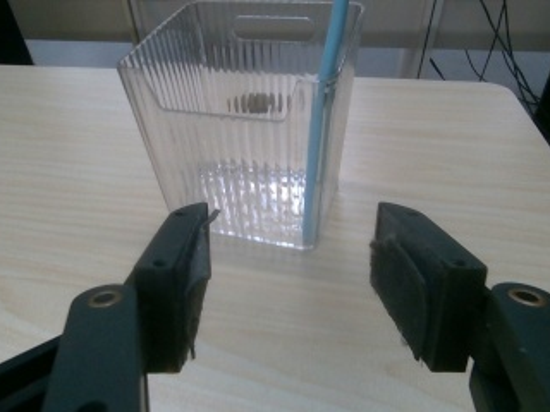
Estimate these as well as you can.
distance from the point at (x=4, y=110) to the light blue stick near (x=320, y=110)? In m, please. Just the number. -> 0.390
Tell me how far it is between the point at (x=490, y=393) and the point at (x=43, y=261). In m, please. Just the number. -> 0.237
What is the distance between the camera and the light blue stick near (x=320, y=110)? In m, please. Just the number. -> 0.163
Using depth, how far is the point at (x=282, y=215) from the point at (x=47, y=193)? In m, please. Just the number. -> 0.188
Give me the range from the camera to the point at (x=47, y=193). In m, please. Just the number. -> 0.274
